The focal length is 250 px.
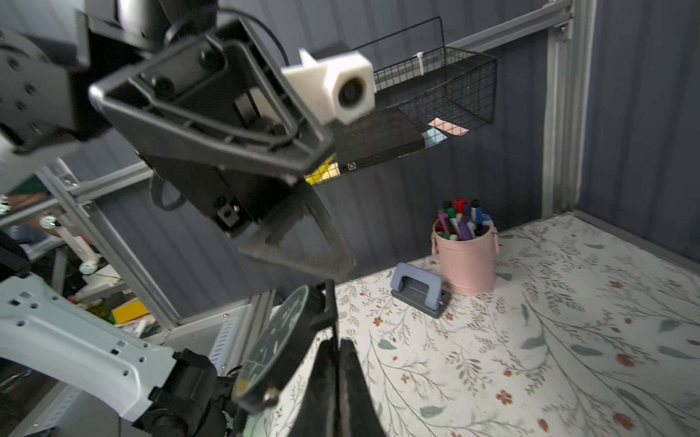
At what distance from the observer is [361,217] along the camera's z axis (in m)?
0.592

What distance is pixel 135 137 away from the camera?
0.081 metres

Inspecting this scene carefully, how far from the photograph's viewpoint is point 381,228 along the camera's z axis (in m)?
0.606

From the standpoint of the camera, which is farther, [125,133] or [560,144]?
[560,144]

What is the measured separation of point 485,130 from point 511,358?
41.2 cm

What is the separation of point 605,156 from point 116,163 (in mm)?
971

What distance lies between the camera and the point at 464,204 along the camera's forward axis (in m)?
0.432

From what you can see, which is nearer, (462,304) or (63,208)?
(462,304)

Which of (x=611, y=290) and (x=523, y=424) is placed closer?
(x=523, y=424)

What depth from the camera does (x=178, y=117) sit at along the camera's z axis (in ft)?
0.264

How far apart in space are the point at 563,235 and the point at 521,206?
0.130 meters

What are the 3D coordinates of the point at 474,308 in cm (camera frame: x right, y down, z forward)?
(23.3, 15.2, 42.0)

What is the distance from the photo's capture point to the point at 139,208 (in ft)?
1.790

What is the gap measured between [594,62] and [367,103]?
0.570 metres

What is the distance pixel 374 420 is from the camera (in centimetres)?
5.9

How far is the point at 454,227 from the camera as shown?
42.0 cm

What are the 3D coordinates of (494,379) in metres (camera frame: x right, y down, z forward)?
(0.208, 0.206, 0.327)
